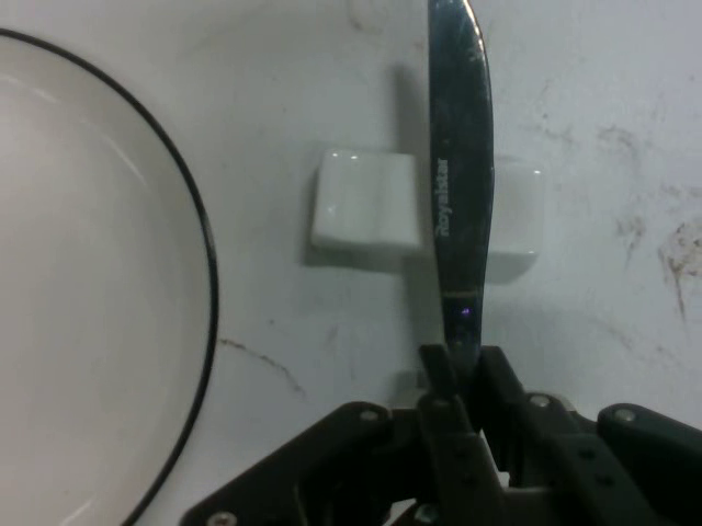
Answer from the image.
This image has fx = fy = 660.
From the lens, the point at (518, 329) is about 8 inches away.
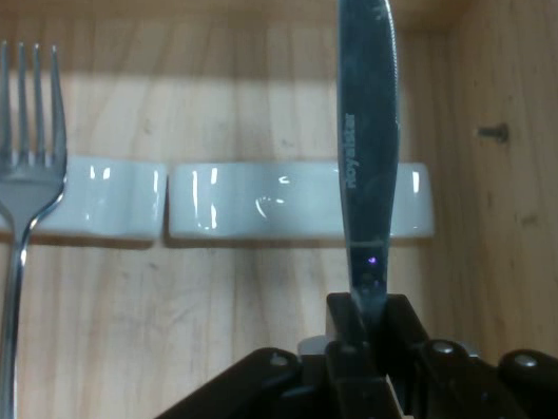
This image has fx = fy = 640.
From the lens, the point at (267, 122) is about 11 inches away.
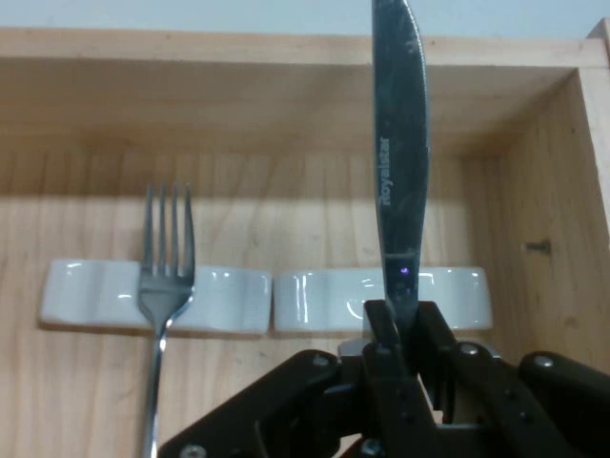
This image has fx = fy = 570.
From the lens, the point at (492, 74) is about 10 inches away.
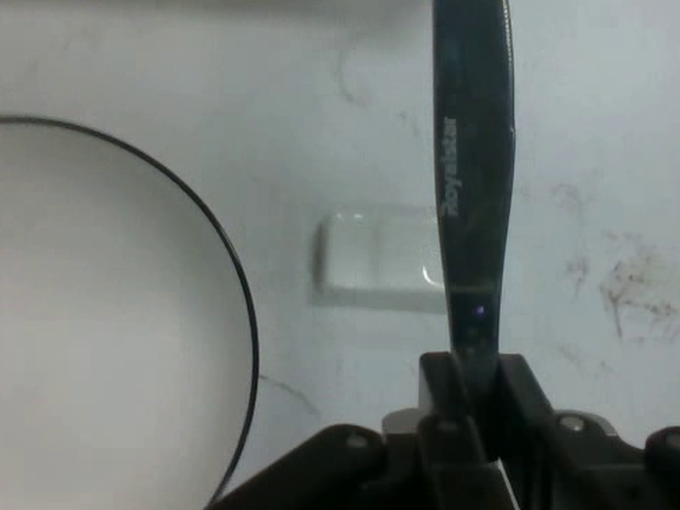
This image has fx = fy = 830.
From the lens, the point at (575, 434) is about 5 inches away.
